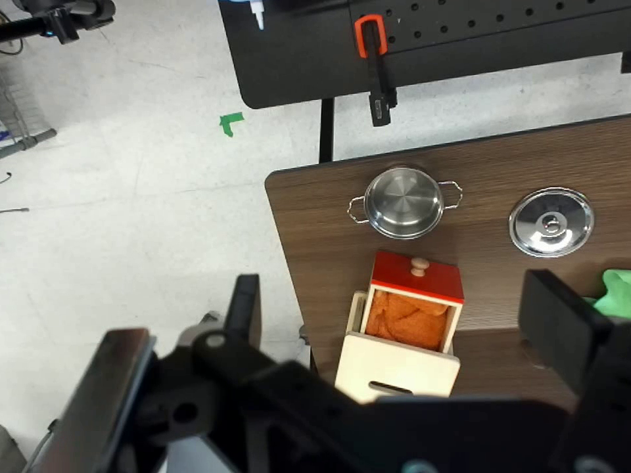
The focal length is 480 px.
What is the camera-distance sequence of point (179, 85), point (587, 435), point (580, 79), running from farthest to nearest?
point (179, 85), point (580, 79), point (587, 435)

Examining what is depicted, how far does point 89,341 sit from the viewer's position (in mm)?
2190

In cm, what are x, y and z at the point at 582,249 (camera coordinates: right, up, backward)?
(35.4, -1.7, -64.3)

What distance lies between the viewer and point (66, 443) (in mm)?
82

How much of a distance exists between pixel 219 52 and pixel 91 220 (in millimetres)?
862

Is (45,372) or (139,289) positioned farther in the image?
(45,372)

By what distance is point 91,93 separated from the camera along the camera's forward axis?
5.283ft

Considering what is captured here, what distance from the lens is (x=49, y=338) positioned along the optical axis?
2.242m

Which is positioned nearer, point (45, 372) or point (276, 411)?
point (276, 411)

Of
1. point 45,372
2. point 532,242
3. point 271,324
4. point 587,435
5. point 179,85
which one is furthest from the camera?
point 45,372

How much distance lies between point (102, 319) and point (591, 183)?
201.8 cm

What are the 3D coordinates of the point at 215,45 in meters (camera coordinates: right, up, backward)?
(-0.300, 0.572, -1.444)

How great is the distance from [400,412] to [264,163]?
1.536 metres

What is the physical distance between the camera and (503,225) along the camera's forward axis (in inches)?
25.72

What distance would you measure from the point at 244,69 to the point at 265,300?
134.2cm

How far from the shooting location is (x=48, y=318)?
2179 mm

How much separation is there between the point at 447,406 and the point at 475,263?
0.623 metres

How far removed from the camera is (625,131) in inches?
22.36

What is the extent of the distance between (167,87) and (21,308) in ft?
4.429

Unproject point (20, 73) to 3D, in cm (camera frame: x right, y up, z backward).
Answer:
(-99.9, 55.4, -163.1)

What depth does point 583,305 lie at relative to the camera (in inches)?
5.31

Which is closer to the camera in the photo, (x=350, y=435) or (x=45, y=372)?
(x=350, y=435)

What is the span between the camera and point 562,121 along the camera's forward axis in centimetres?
131.4
